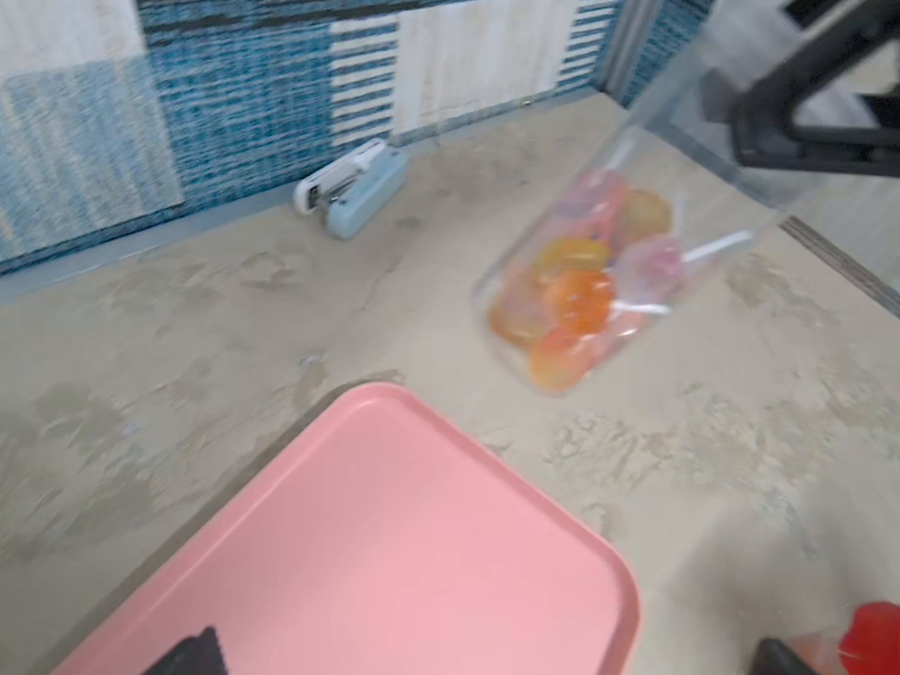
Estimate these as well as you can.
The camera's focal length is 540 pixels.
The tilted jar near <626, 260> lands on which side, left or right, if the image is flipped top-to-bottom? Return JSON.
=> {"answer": "right"}
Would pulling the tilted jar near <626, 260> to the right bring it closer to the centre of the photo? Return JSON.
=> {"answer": "no"}
